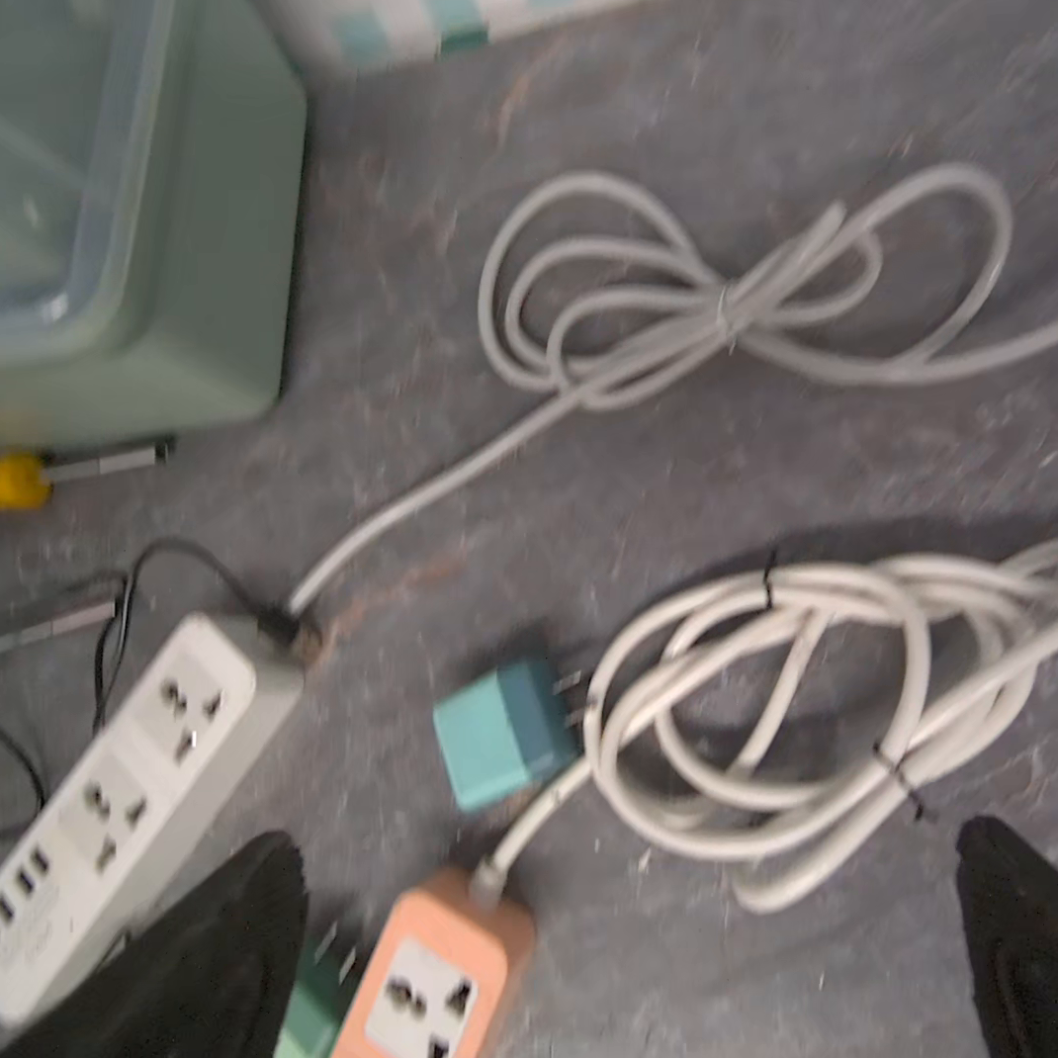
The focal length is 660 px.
Q: Tell me if the teal adapter is wider than 2 cm.
A: yes
